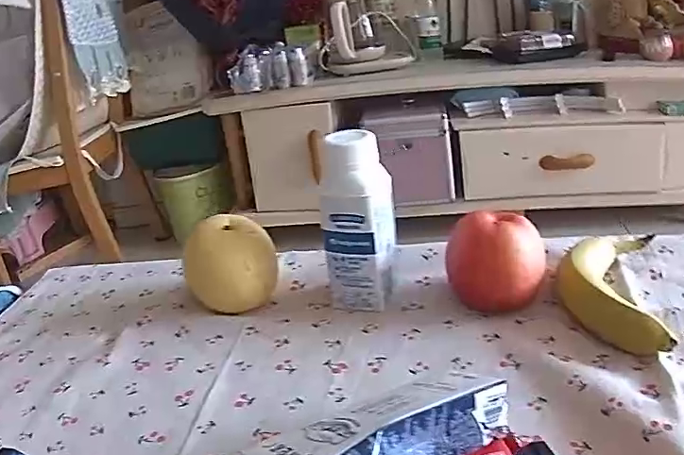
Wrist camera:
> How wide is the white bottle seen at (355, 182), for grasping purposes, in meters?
Close to 0.055 m.
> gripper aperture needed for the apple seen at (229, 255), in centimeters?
Roughly 7.7 cm.
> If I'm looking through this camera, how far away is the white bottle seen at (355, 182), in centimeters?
The depth is 40.7 cm.
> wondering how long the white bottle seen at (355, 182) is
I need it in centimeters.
Estimated 14.0 cm.
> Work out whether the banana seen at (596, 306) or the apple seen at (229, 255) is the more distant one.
Probably the apple.
